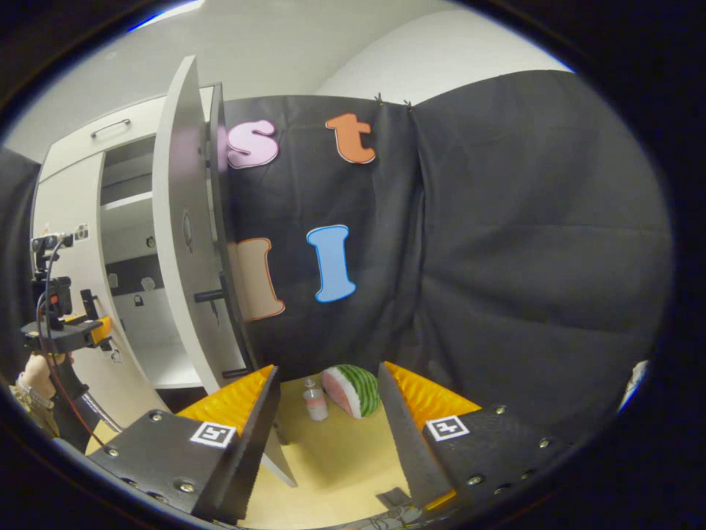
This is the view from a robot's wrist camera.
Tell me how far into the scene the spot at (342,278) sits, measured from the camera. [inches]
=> Roughly 26.5 inches.
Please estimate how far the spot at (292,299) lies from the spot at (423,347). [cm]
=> Roughly 50.0 centimeters.
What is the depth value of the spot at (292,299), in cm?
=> Roughly 64.6 centimeters.
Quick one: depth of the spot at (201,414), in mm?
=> Roughly 67 millimeters.
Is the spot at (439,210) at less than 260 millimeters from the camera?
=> No.
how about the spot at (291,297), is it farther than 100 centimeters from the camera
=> No.
